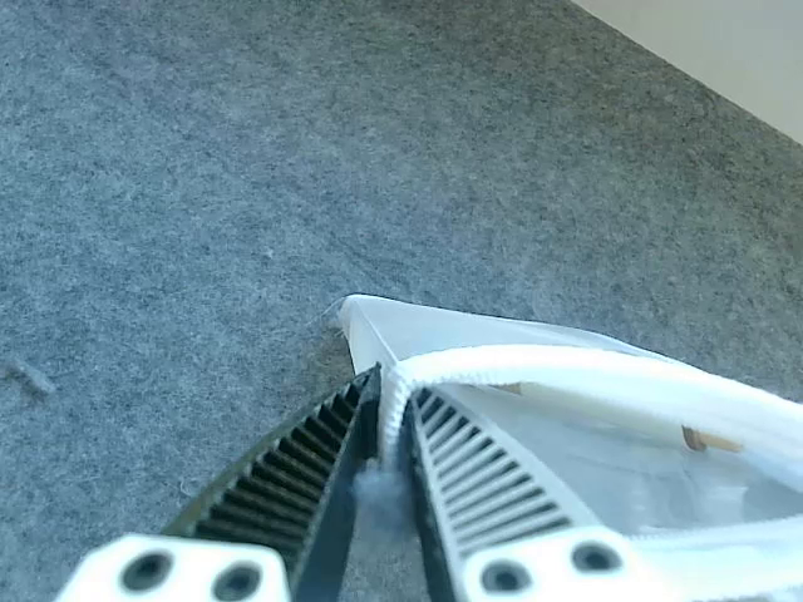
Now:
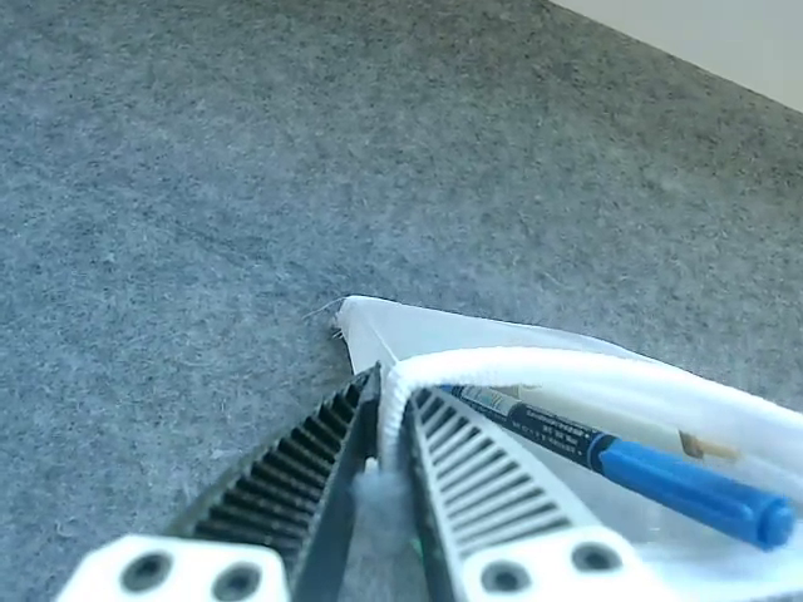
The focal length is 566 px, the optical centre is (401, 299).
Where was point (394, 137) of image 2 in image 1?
[541, 191]
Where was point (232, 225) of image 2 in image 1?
[379, 244]
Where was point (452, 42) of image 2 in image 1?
[611, 111]
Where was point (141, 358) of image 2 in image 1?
[280, 347]
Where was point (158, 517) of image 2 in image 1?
hidden
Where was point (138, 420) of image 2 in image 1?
[268, 403]
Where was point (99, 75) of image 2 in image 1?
[290, 90]
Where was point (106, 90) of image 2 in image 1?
[293, 104]
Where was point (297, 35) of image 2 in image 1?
[468, 82]
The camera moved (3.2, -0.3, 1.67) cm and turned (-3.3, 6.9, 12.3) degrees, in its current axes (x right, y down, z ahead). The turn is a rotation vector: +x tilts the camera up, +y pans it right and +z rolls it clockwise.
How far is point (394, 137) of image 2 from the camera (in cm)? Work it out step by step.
In image 1: (541, 191)
Lens distortion: small
Without the rotation = (541, 191) rotated by (3.3, -6.9, -12.3) degrees = (443, 139)
Disparity in x = 443 - 394 = 49 px
Pixels from centre = 443 - 401 = 42 px
Depth = (focal length * move right - pixels from centre * move ahead) / disparity = (566 * 3.2 - 42 * 1.67) / 49 = (1811.2 - 70.14) / 49 = 1741.06 / 49 = 35.5 cm
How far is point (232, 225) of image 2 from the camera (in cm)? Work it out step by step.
In image 1: (379, 244)
Lens distortion: small
Without the rotation = (379, 244) rotated by (3.3, -6.9, -12.3) degrees = (295, 224)
Disparity in x = 295 - 232 = 63 px
Pixels from centre = 295 - 401 = -106 px
Depth = (focal length * move right - pixels from centre * move ahead) / disparity = (566 * 3.2 - (-106) * 1.67) / 63 = (1811.2 - (-177.02)) / 63 = 1988.22 / 63 = 31.6 cm
